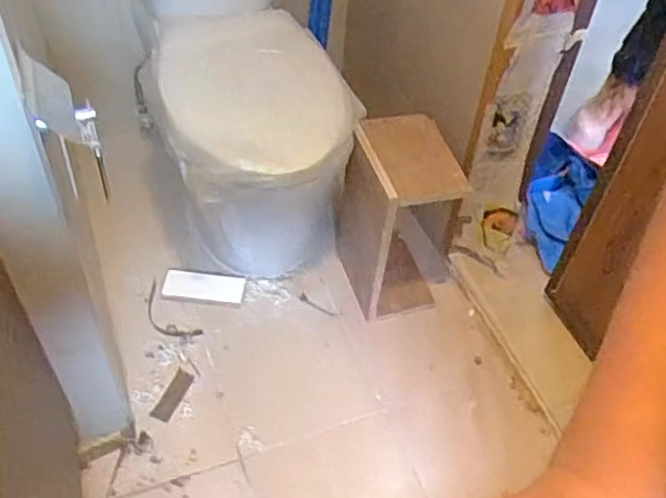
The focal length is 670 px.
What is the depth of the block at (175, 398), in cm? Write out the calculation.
Opposite edges: (187, 371), (157, 419)
Real span ~ 11.7 cm
Apparent span = sqrt((187 - 157)**2 + (419 - 371)**2) = 57 px
Depth = focal length * real span / apparent span = 670 * 11.7 / 57 = 137.5 cm
